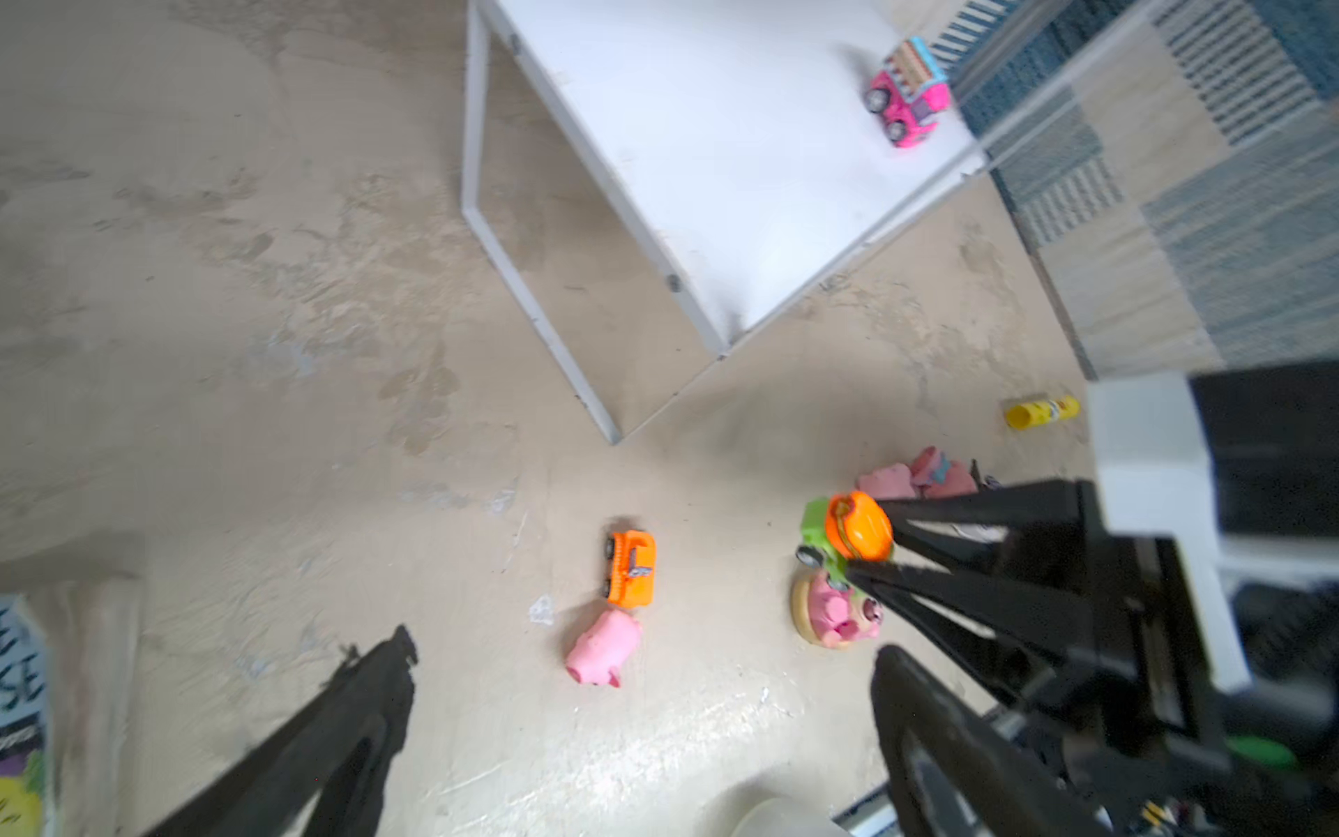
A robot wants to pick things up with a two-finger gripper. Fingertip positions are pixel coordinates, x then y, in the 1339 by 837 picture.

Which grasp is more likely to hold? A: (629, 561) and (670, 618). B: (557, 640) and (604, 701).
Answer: B

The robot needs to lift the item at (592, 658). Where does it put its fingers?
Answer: [[571, 617], [628, 677]]

